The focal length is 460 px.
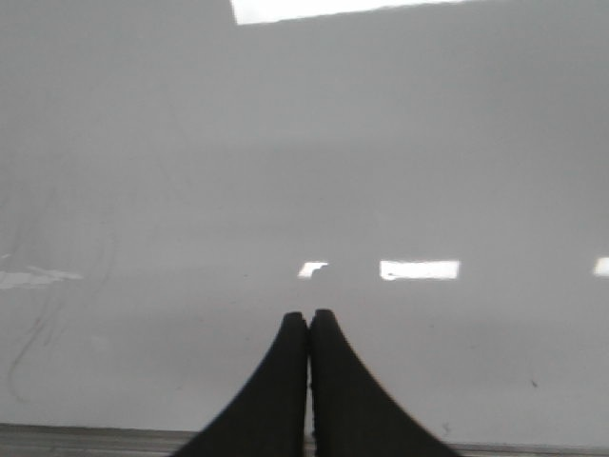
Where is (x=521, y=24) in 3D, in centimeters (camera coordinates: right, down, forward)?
(8.6, -7.8, 18.9)

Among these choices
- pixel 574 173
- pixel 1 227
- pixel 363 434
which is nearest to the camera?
pixel 363 434

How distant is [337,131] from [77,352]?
0.489 feet

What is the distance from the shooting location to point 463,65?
0.628 feet

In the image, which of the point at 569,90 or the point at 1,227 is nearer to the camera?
the point at 569,90

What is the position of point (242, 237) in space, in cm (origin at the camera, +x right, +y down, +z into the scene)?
(-2.8, 0.8, 20.0)

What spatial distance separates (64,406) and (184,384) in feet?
0.182

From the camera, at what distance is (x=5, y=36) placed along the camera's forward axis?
0.690ft

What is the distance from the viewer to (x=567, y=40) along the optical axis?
0.617 feet

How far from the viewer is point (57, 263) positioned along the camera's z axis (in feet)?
0.682

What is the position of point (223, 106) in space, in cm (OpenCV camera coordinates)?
(-3.7, -4.8, 20.1)

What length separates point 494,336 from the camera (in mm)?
189

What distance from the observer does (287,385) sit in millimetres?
80

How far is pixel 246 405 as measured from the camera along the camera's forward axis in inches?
2.92

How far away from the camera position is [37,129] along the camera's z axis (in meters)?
0.209

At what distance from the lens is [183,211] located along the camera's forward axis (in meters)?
0.203

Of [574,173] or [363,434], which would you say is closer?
[363,434]

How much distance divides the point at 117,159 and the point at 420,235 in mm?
135

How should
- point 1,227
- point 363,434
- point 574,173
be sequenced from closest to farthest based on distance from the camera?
point 363,434 < point 574,173 < point 1,227

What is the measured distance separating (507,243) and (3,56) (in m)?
0.234

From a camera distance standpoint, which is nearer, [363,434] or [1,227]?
[363,434]

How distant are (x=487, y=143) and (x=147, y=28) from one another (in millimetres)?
152

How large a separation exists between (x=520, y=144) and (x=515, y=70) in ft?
0.097
